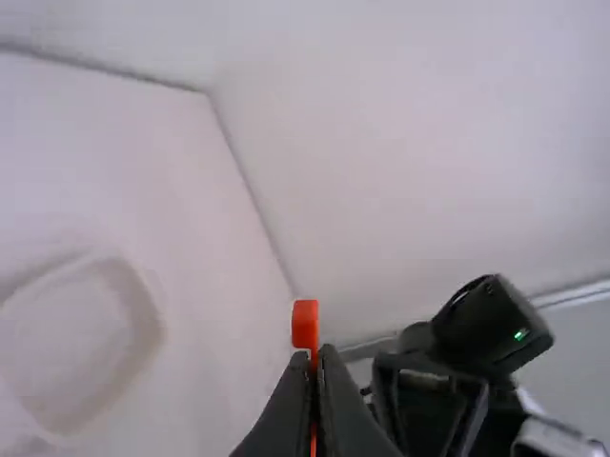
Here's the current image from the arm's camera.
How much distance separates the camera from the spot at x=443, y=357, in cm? I'd say 29.0 centimeters.
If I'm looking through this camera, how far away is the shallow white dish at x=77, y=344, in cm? 38.7 centimeters from the camera.
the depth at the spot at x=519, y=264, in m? About 0.903 meters from the camera.
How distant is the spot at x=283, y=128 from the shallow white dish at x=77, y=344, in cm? That's roughly 67.8 centimeters.
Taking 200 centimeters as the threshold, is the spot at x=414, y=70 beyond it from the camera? no
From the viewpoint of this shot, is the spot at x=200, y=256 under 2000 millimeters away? yes
